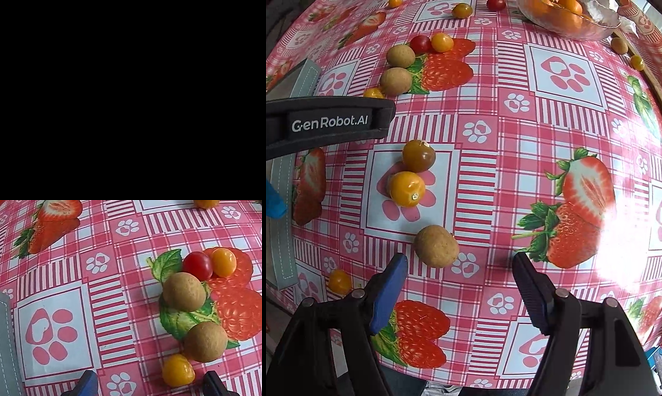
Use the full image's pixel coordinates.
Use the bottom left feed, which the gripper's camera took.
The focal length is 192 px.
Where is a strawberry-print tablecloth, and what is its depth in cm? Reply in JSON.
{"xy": [116, 285], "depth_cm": 13.8}
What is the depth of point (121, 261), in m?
0.14
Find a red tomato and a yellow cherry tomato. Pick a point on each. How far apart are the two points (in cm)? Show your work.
Red tomato: pixel (197, 265), depth ~ 12.0 cm
Yellow cherry tomato: pixel (177, 370), depth ~ 10.9 cm
Offset across the image ~ 6.8 cm
Depth offset = 12.0 - 10.9 = 1.1 cm
Total distance = sqrt(offset across the image**2 + depth offset**2) = sqrt(6.8**2 + 1.1**2) = 6.9 cm
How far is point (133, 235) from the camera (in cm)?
14.5
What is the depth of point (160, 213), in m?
0.15
